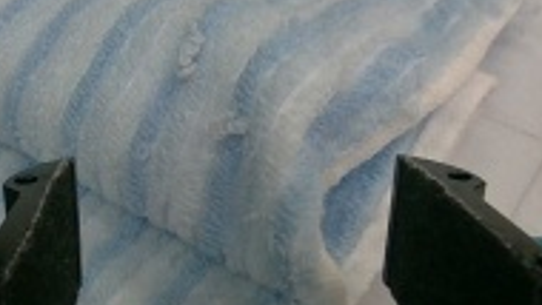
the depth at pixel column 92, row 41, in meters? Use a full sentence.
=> The range from the camera to pixel column 92, row 41 is 0.145 meters.
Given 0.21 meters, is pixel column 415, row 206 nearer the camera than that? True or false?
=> true
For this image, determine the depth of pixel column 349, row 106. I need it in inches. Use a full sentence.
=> The camera is separated from pixel column 349, row 106 by 5.4 inches.
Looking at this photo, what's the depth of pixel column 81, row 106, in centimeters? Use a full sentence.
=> Pixel column 81, row 106 has a depth from the camera of 13.9 centimeters.
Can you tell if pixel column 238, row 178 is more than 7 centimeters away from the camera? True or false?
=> true
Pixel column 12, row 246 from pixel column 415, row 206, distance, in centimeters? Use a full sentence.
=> The direct distance between pixel column 12, row 246 and pixel column 415, row 206 works out to 5.6 centimeters.
